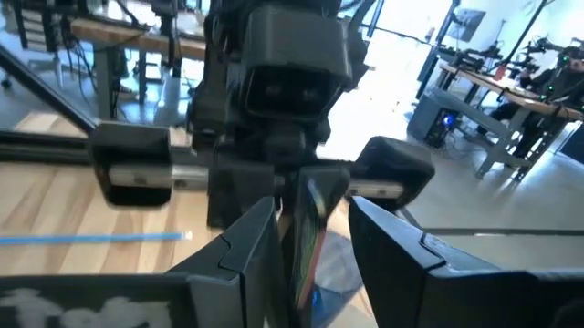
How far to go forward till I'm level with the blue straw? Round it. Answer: 11 in
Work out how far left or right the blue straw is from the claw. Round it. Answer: left: 8 in
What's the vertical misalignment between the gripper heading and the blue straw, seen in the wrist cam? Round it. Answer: down: 8 in
